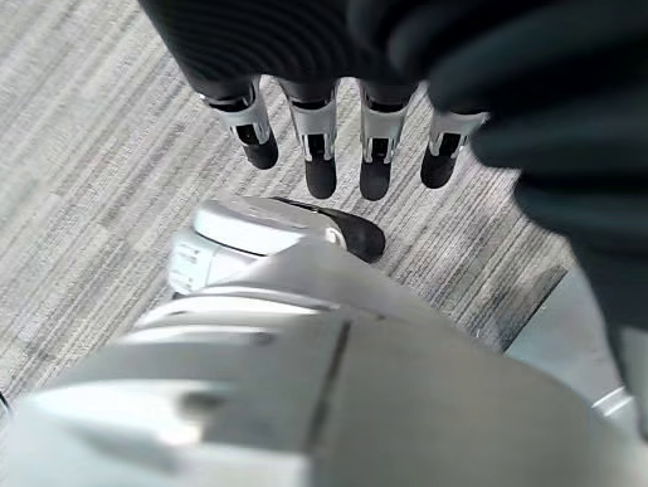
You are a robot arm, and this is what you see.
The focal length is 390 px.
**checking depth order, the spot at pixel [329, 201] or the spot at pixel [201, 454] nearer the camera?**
The spot at pixel [201, 454].

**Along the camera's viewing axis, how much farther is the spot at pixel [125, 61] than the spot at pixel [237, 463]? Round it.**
46 centimeters.

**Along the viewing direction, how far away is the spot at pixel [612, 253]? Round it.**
6 centimeters.

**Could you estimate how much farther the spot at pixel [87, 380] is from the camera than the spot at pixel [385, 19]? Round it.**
4 centimeters.

